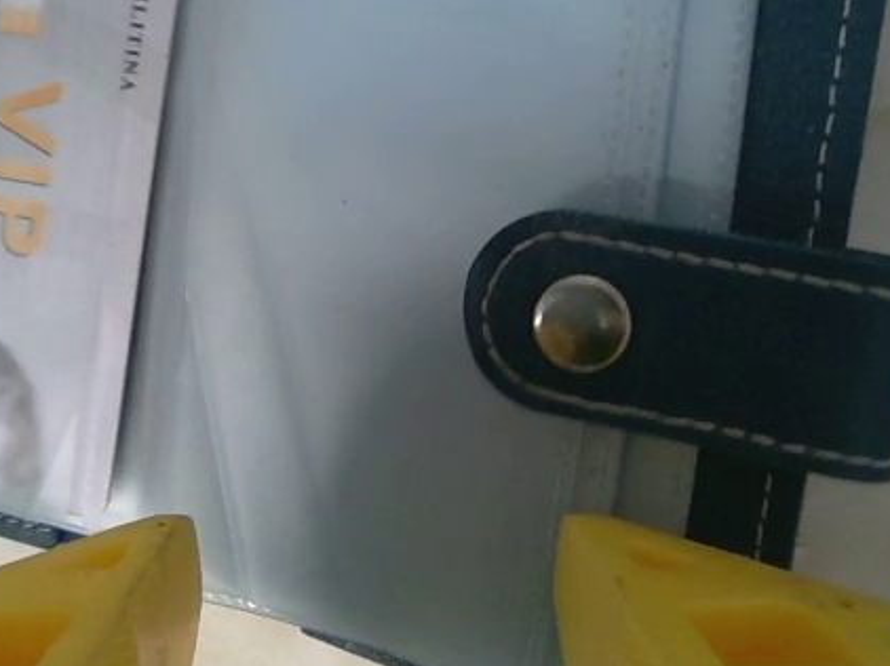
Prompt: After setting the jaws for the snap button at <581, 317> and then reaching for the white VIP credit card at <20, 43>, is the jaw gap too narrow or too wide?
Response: too narrow

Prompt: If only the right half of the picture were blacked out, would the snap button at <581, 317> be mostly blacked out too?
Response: yes

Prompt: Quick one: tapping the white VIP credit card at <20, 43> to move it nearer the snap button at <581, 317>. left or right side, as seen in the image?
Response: left

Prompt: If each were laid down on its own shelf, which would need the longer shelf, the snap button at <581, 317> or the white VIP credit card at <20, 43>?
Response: the white VIP credit card

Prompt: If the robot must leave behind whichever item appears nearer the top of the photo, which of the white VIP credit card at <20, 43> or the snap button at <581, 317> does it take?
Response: the snap button

